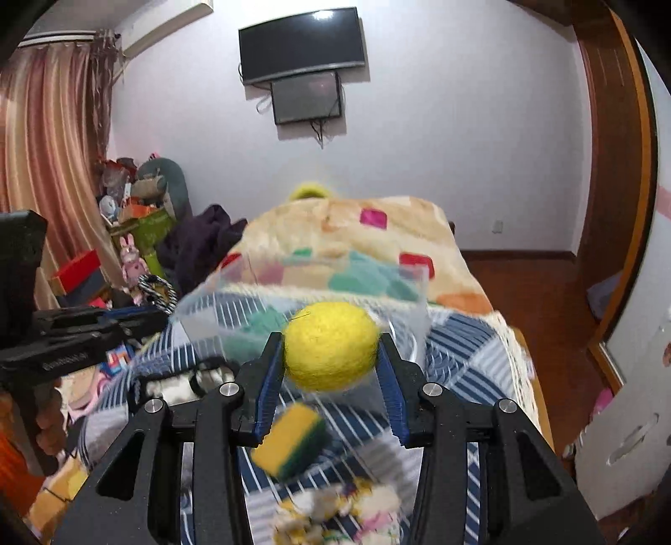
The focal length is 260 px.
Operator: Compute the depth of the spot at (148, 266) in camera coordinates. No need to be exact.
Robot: 95 centimetres.
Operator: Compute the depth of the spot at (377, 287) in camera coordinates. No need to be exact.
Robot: 34 centimetres.
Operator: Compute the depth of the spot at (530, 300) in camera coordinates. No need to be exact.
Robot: 119 centimetres.
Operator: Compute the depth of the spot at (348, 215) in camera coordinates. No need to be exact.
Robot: 79 centimetres.
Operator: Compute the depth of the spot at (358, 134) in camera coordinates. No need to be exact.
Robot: 134 centimetres.
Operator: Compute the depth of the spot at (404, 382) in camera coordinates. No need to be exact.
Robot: 8 centimetres.
